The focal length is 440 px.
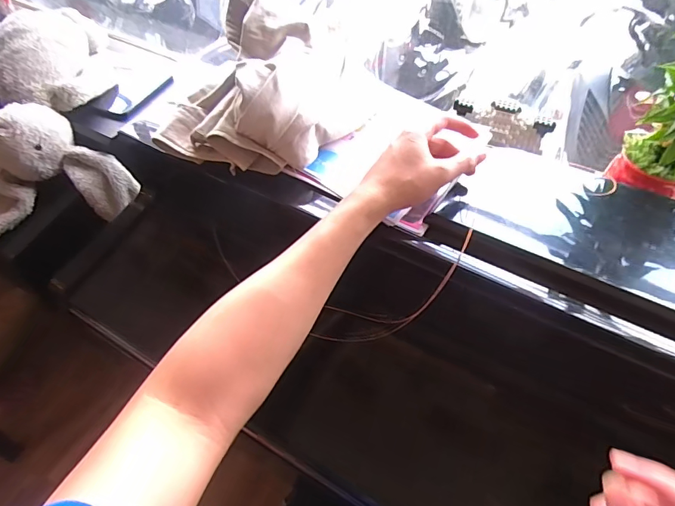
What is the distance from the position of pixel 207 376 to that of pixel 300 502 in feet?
1.481

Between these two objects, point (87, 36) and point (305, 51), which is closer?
point (305, 51)

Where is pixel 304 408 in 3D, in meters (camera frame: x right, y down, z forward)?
(-0.044, 0.198, 0.563)

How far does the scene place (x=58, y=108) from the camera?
677 millimetres

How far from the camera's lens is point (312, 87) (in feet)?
1.567

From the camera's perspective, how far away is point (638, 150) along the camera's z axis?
0.586 metres

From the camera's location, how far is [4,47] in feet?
2.160

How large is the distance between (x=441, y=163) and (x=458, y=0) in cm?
109.4

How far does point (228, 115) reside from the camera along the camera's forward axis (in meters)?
0.479

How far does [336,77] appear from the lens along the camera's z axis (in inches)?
19.90

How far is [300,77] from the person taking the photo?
1.546 feet

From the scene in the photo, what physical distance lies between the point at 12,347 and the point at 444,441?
4.121 ft

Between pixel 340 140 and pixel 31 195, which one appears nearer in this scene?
pixel 340 140

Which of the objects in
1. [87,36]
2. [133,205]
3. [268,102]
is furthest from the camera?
[87,36]

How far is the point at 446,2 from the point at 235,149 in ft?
3.635

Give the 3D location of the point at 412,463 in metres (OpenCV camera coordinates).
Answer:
(0.094, 0.269, 0.576)

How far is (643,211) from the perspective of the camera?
659 mm

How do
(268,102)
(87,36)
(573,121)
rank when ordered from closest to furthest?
(268,102) → (87,36) → (573,121)

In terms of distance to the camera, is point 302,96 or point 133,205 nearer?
point 302,96

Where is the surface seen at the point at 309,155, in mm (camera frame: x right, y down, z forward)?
(-33, -110, 486)

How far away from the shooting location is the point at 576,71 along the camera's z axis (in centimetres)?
119.3

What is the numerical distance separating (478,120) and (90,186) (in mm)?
591

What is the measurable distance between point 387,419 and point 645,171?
1.502 ft
